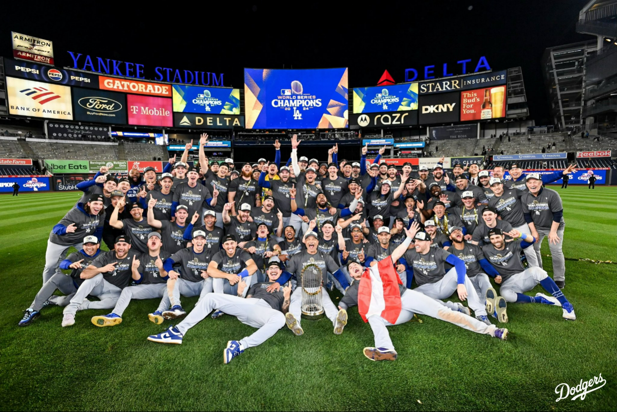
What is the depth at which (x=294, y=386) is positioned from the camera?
11.8 ft

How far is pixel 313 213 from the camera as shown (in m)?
7.85

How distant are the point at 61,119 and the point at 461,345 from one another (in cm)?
5361

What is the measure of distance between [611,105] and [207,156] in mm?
65043

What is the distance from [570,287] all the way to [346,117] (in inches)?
1613

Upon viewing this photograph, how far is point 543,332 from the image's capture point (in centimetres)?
464

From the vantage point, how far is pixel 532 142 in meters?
46.5

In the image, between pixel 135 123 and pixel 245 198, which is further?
pixel 135 123

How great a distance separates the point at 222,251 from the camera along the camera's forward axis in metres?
6.18

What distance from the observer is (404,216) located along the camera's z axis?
8195mm

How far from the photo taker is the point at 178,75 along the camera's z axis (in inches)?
1893

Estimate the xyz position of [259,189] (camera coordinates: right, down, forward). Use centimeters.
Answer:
(-149, -50, 902)

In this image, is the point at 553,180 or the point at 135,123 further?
the point at 135,123

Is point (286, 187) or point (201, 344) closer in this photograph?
point (201, 344)

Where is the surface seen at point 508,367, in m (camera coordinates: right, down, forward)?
(2.59, 2.08, 3.87)

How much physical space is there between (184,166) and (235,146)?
3937 centimetres

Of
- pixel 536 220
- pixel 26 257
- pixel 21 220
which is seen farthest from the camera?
pixel 21 220

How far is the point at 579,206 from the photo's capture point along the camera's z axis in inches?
658

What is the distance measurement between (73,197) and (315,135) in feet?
108

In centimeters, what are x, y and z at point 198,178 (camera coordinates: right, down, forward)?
(-297, -73, 809)

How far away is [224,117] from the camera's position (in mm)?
46812

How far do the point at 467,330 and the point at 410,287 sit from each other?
5.42 feet

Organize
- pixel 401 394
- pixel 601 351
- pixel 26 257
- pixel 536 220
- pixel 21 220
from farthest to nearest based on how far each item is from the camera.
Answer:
1. pixel 21 220
2. pixel 26 257
3. pixel 536 220
4. pixel 601 351
5. pixel 401 394
